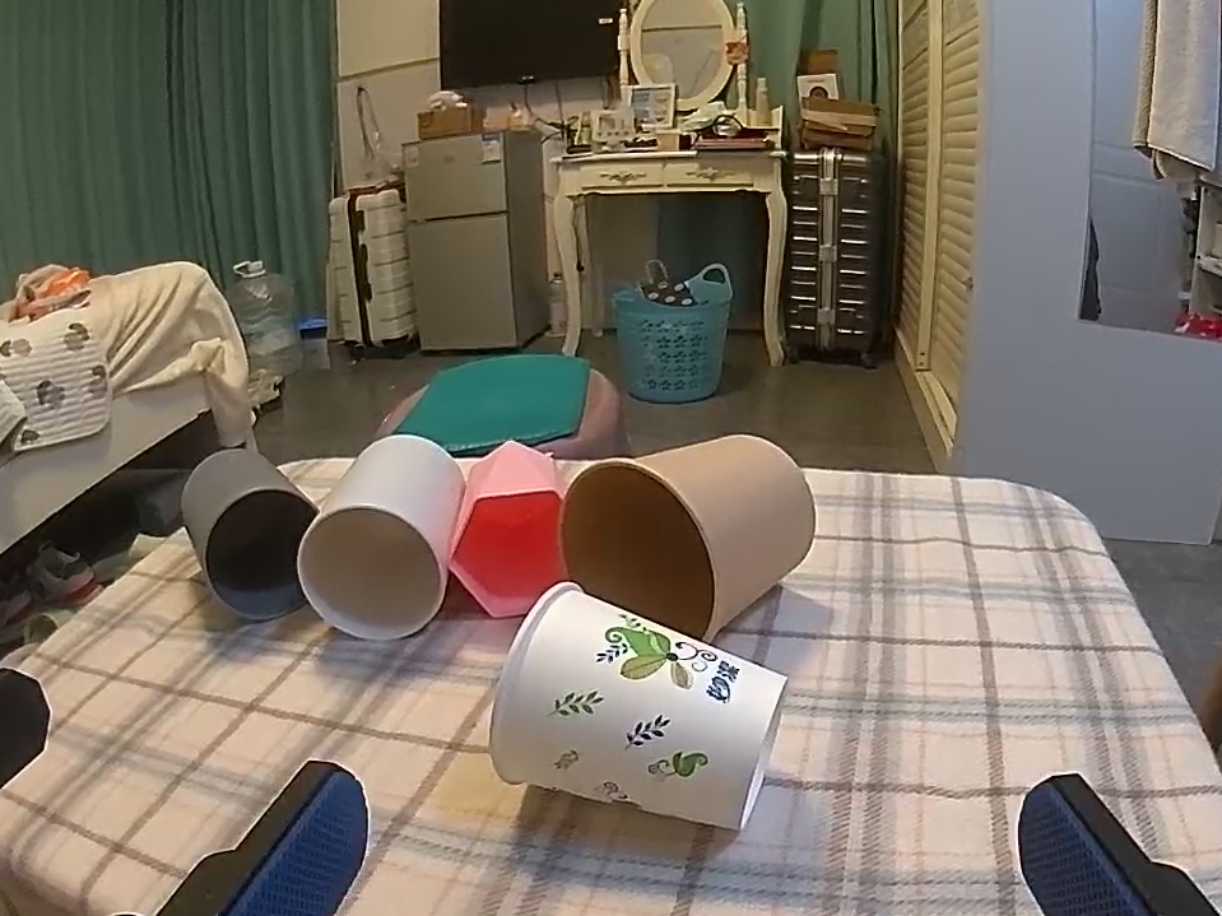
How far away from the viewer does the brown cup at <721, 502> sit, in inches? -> 12.1
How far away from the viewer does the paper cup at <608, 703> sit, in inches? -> 9.1
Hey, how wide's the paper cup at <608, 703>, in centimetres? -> 5.8
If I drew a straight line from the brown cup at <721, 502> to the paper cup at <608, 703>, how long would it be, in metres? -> 0.106
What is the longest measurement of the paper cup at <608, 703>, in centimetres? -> 8.4
